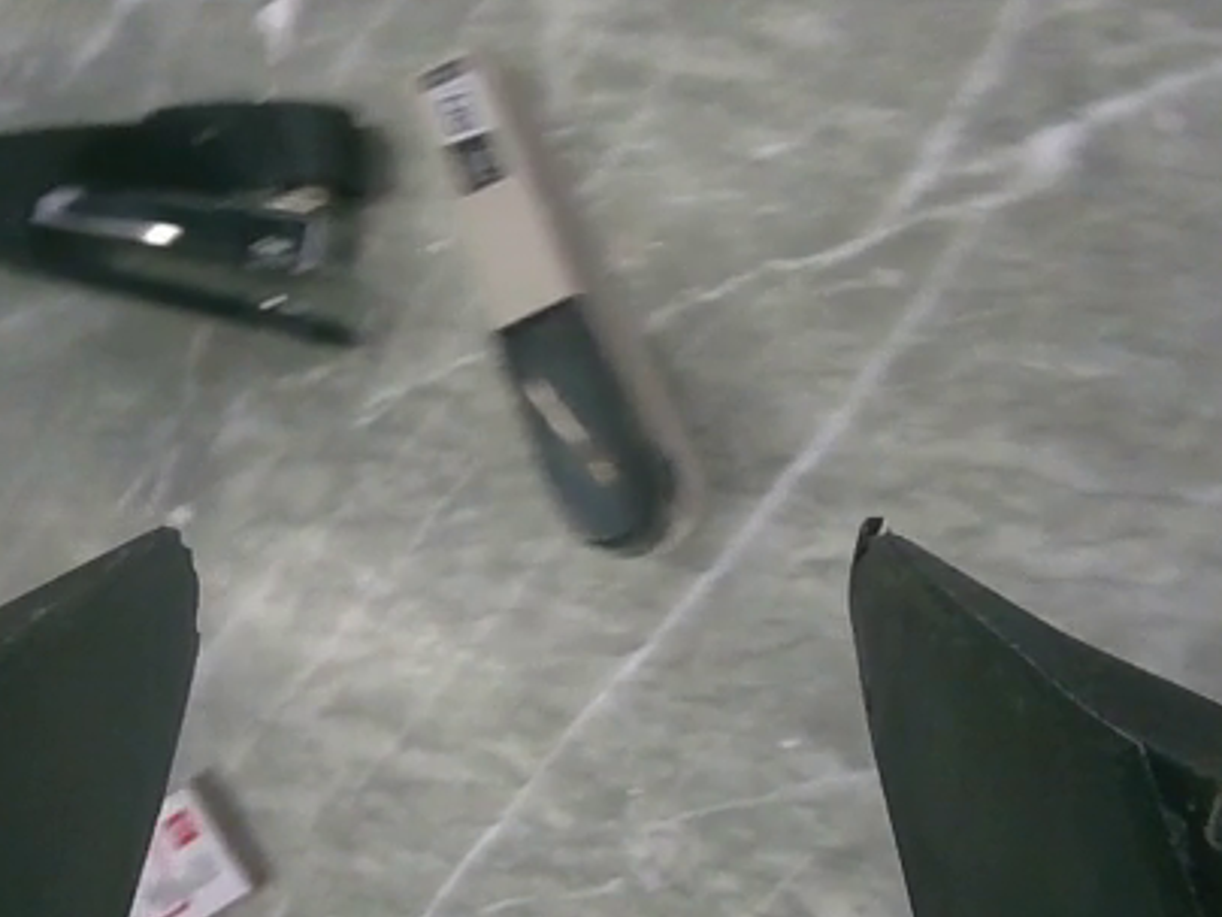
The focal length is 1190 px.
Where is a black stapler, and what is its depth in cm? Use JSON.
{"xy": [216, 204], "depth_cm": 35.2}
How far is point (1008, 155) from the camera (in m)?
0.33
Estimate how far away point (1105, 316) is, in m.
0.33
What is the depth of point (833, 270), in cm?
33.9
